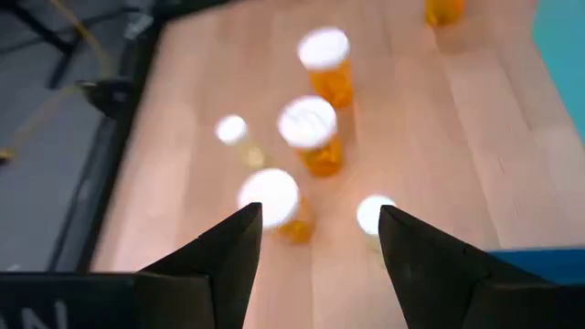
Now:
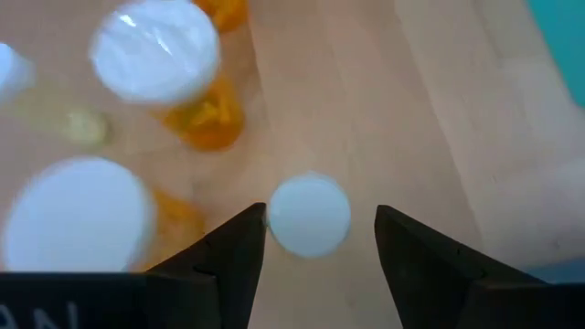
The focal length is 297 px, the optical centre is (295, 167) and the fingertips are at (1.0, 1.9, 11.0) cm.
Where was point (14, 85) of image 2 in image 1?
[240, 135]
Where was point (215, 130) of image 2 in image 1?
[326, 165]
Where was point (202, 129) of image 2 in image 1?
[319, 164]
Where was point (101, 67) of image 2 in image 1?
[282, 129]
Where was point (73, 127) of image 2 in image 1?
[250, 157]
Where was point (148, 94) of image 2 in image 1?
[300, 143]
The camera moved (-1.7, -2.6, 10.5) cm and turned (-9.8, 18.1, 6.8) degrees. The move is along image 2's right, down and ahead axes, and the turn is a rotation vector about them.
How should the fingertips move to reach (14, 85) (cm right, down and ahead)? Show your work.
Match in image 1: (240, 135)
Lens distortion: small
Corrected for the turn = (240, 135) rotated by (9.8, -18.1, -6.8) degrees = (122, 89)
Shift in x = 122 - 14 = 108 px
Pixels from centre = 122 - 295 = -173 px
Depth = (focal length * move right - pixels from centre * move ahead) / shift = (297 * (-1.7) - (-173) * 10.5) / 108 = (-504.9 - (-1816.5)) / 108 = 1311.6 / 108 = 12.1 cm
Right of the camera: about -11.6 cm
Down from the camera: about -3.4 cm
From the fingertips = (right, down, depth) - fingertips = (-11.6, -3.4, 12.1) - (1.0, 1.9, 11.0) = (-12.6, -5.3, 1.1) cm
Is that point where the fingertips would close? no
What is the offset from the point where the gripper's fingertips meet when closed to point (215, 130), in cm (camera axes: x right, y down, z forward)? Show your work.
Match in image 1: (326, 165)
Lens distortion: small
Corrected for the turn = (326, 165) rotated by (9.8, -18.1, -6.8) degrees = (227, 115)
Shift in y = 115 - 130 = -15 px
Pixels from centre = 115 - 167 = -52 px
Depth = (focal length * move down - pixels from centre * move ahead) / shift = (297 * (-2.6) - (-52) * 10.5) / (-15) = (-772.2 - (-546)) / (-15) = -226.2 / (-15) = 15.1 cm
Right of the camera = (x - centre x) * depth / focal length = (215 - 295) * 15.1 / 297 = -4.1 cm
Down from the camera = (y - centre y) * depth / focal length = (130 - 167) * 15.1 / 297 = -1.9 cm
From the fingertips = (right, down, depth) - fingertips = (-4.1, -1.9, 15.1) - (1.0, 1.9, 11.0) = (-5.1, -3.8, 4.1) cm
Is that point where the fingertips would close? no
